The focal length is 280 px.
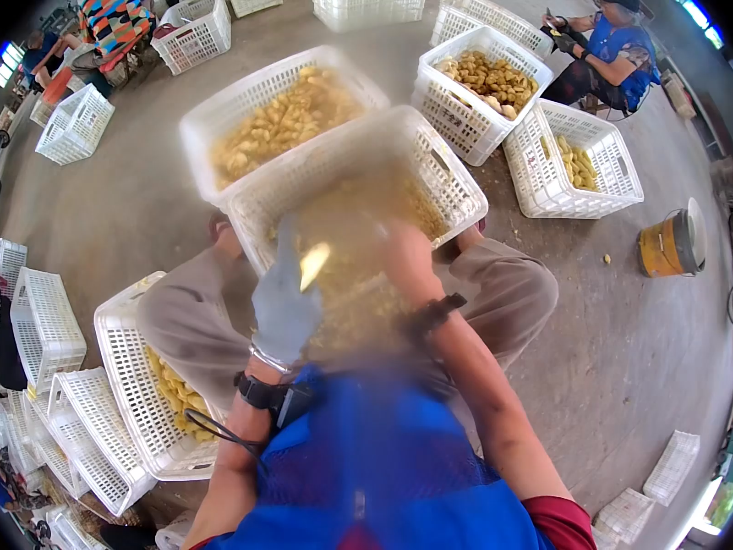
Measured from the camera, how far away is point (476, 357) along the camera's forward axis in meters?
0.348

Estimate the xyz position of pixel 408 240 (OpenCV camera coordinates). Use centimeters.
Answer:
(5.9, -4.9, 39.2)

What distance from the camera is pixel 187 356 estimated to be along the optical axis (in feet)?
1.305

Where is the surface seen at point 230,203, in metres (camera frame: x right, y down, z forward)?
(-0.298, -0.159, 0.554)

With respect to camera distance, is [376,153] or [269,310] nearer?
[269,310]

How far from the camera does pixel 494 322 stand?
1.378 feet

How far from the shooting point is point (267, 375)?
311mm

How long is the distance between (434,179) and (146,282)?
0.796 m

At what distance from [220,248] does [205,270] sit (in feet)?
0.409

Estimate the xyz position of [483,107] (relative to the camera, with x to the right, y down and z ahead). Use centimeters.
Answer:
(34.0, -49.5, 67.1)

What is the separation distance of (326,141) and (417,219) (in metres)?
0.427

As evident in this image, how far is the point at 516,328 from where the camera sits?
1.324ft

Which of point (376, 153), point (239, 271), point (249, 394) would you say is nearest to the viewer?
point (249, 394)

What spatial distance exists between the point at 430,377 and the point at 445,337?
3.48 inches

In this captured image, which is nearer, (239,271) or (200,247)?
(239,271)

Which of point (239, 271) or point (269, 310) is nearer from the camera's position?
point (269, 310)

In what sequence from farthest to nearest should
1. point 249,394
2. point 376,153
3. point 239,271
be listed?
1. point 376,153
2. point 239,271
3. point 249,394

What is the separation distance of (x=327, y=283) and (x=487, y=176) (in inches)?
27.31

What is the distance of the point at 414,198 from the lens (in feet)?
2.869

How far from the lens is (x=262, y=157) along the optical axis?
2.406 ft

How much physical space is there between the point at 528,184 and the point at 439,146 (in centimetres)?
45.1

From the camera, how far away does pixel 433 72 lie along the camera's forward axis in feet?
2.209

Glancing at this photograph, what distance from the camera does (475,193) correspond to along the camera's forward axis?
605 millimetres
